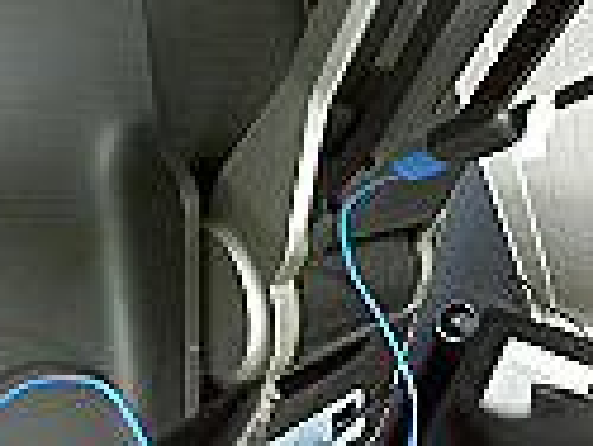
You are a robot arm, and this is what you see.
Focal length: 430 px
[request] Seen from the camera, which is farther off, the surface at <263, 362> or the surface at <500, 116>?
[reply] the surface at <263, 362>
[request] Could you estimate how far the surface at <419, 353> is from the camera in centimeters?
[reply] 126.6 centimeters
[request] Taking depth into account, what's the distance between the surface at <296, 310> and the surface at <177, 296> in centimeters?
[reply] 7.3 centimeters
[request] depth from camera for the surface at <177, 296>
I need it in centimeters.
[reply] 25.9 centimeters
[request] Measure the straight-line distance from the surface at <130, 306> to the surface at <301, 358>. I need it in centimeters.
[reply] 11.1 centimeters
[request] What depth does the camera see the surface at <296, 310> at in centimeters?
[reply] 24.5 centimeters
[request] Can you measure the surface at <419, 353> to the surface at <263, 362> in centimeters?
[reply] 113.8 centimeters
